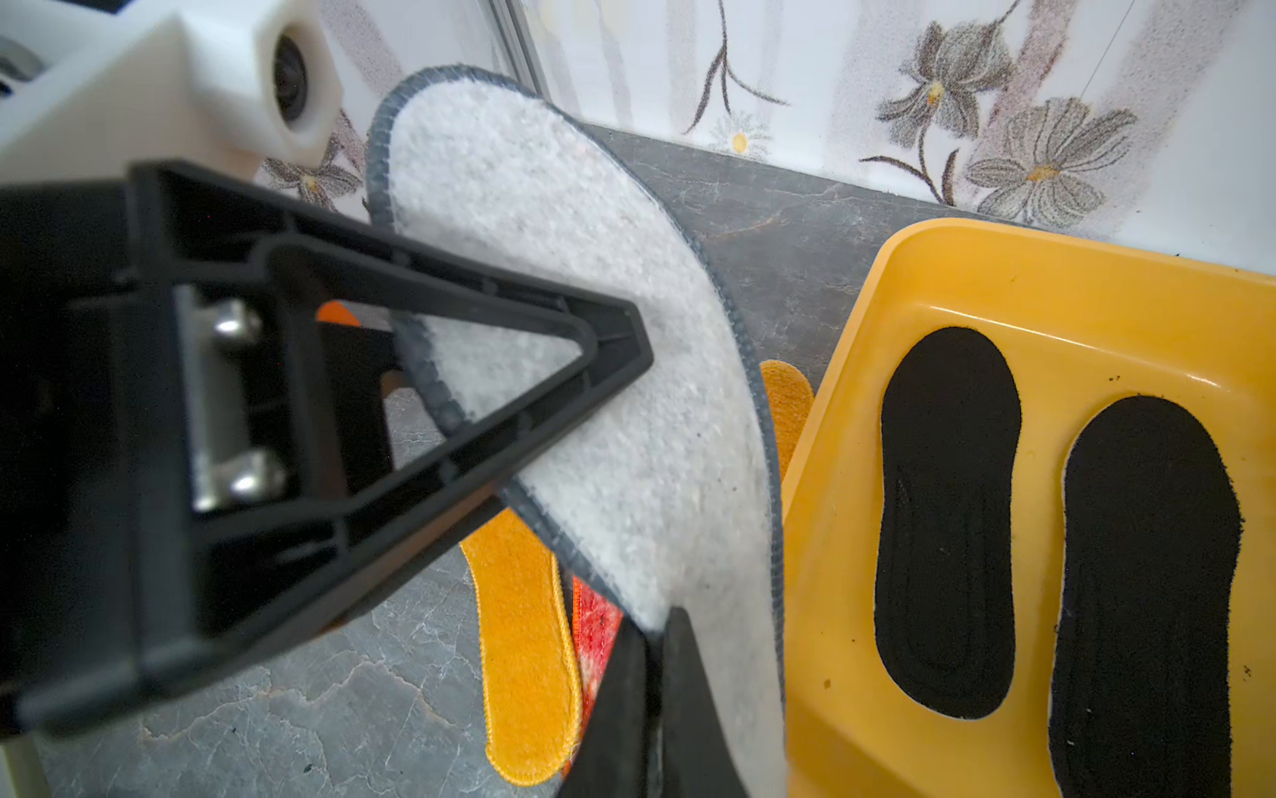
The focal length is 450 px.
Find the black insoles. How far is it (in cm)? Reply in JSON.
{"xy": [946, 518], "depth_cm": 26.2}
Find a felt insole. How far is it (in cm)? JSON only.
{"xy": [692, 386], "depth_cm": 11.0}
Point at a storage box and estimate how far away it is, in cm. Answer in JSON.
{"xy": [965, 249], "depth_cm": 30.6}
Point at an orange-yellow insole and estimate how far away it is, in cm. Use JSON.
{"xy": [525, 656], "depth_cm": 27.4}
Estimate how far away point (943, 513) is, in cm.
26.3
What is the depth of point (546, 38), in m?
0.583
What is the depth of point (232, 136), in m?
0.105
